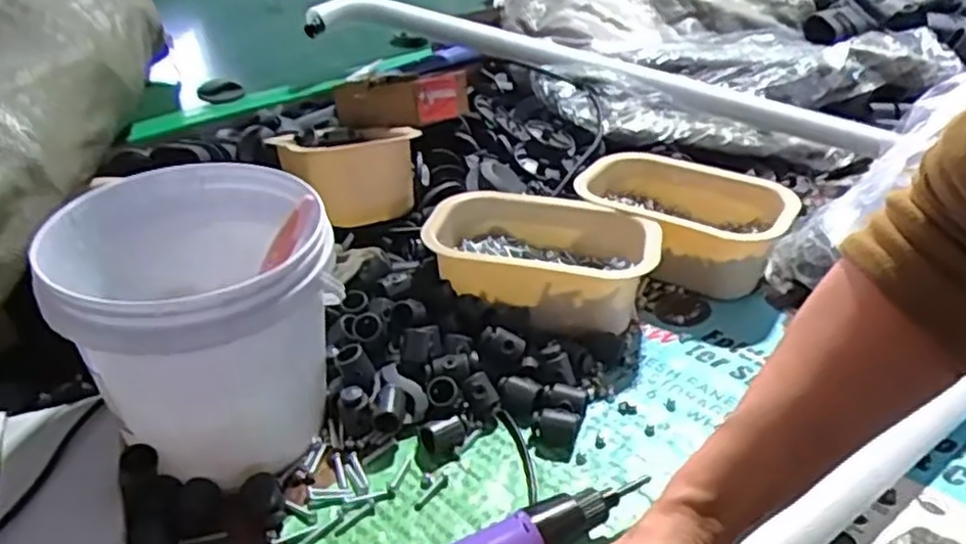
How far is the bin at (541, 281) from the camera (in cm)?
67.7
